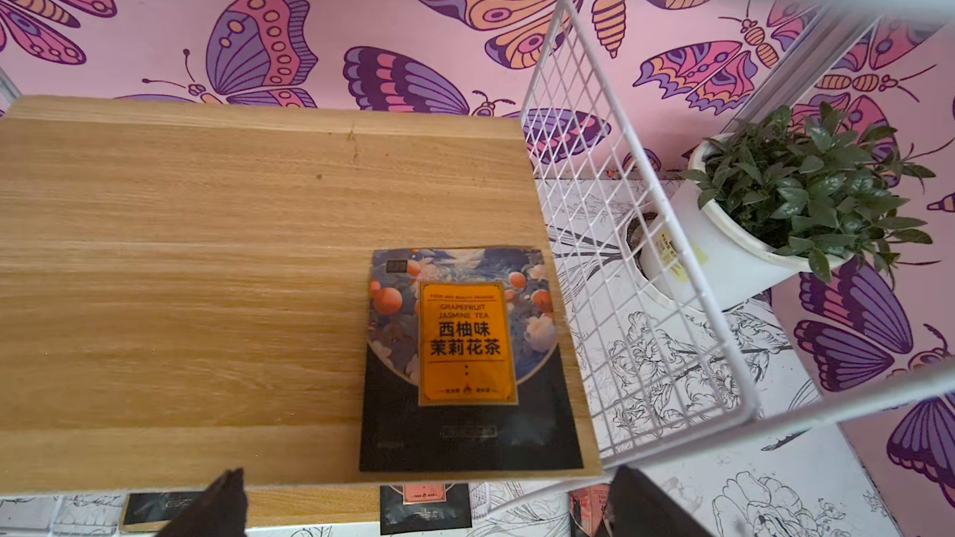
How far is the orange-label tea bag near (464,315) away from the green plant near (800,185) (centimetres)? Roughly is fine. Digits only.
37
